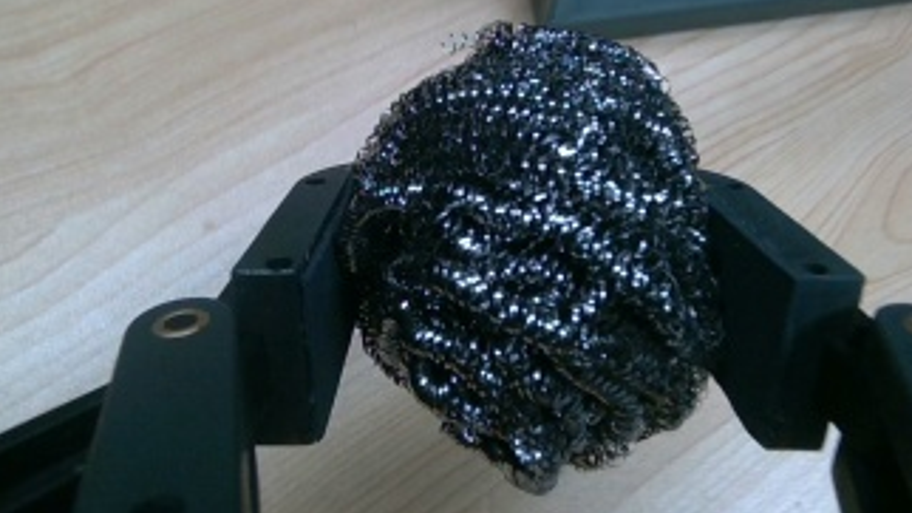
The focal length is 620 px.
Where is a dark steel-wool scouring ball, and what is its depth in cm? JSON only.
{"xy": [525, 242], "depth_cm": 7.1}
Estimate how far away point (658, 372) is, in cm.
7.4
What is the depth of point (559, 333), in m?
0.07
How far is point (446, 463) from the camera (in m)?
0.15
